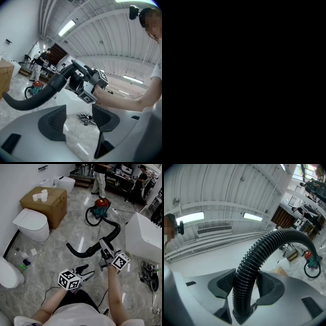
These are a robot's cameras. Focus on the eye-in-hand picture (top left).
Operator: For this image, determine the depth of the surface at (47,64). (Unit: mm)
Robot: Roughly 3306 millimetres
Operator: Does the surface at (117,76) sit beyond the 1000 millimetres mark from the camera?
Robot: Yes
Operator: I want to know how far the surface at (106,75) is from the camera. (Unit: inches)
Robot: Roughly 145.7 inches
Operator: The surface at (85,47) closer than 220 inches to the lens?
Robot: Yes
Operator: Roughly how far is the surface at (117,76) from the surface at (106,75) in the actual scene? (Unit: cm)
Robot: Roughly 90.2 centimetres
